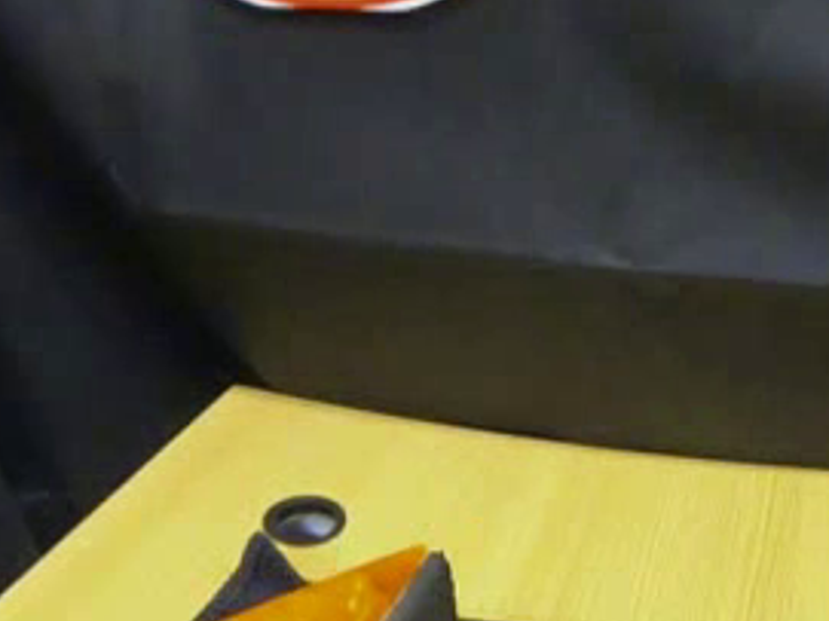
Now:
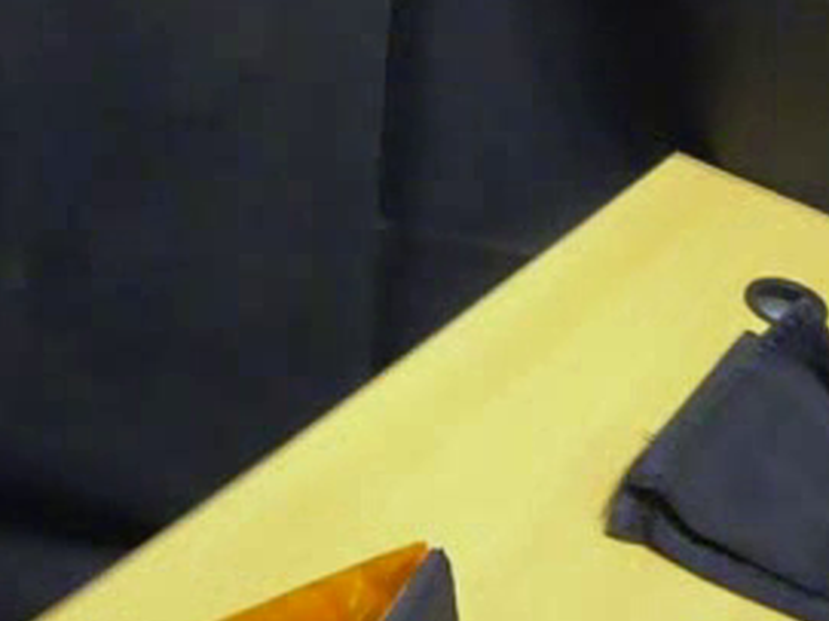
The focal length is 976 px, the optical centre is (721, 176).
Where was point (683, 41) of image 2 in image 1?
[183, 290]
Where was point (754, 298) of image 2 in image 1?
[274, 520]
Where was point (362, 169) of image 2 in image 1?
out of view
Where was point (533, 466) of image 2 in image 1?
out of view
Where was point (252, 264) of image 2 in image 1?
out of view
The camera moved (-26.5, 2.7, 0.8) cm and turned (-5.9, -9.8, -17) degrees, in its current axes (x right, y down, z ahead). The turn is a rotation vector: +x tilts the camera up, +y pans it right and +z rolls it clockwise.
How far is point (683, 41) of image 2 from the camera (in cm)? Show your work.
Same point in image 1: (183, 290)
Lens distortion: too large to triangulate
Estimated depth ≈ 70.9 cm
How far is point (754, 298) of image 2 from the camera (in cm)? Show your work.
Same point in image 1: (274, 520)
Lens distortion: too large to triangulate
Estimated depth ≈ 59.6 cm
